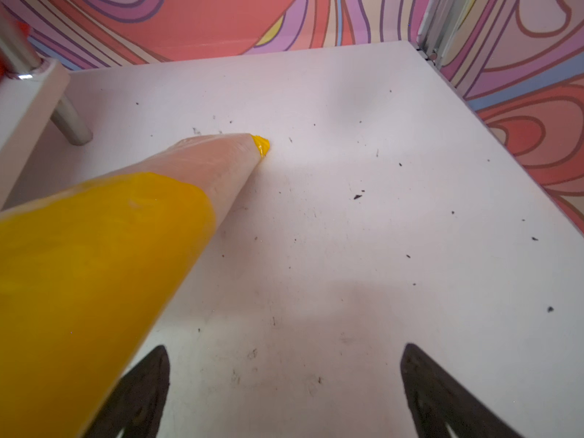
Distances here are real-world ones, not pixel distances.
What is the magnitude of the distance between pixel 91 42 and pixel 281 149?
34.1cm

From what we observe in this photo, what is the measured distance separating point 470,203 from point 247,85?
0.878 feet

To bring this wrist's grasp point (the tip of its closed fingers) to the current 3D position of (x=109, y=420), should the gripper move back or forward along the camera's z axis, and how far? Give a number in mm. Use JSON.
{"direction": "back", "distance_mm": 33}

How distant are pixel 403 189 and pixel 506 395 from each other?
14.0cm

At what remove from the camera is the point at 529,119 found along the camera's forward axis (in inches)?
11.37

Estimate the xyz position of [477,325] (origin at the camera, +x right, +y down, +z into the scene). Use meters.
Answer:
(0.116, 0.063, 0.160)

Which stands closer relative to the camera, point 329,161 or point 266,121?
point 329,161

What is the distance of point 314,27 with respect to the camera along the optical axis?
371 millimetres

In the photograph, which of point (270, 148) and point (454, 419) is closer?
point (454, 419)

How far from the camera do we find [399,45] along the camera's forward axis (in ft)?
1.18

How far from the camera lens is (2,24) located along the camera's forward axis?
0.17 meters

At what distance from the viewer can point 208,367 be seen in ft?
0.47

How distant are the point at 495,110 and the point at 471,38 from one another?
0.11 metres

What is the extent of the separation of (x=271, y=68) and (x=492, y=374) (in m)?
0.36

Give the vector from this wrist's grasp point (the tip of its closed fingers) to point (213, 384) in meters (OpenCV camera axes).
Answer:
(-0.040, 0.039, 0.045)

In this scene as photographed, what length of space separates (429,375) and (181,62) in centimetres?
41.0

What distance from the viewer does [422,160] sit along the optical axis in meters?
0.24

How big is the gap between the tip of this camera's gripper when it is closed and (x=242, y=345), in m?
0.07

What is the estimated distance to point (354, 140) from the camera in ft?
0.82

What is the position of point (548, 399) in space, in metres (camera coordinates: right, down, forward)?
(0.140, 0.092, 0.140)

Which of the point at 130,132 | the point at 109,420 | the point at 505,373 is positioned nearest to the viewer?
the point at 109,420

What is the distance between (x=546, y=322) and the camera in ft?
0.53

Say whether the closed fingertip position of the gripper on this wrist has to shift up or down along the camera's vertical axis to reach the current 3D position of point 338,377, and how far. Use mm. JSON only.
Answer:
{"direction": "down", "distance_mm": 35}

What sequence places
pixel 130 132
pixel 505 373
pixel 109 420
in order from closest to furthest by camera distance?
pixel 109 420, pixel 505 373, pixel 130 132

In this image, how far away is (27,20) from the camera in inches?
12.17

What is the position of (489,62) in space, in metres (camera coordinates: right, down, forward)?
(0.255, -0.189, 0.328)
